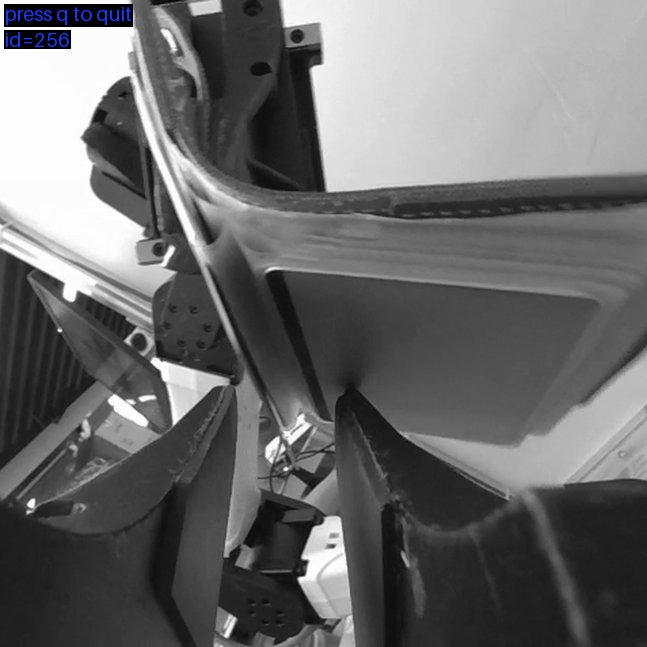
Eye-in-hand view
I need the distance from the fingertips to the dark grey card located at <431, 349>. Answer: 4.6cm
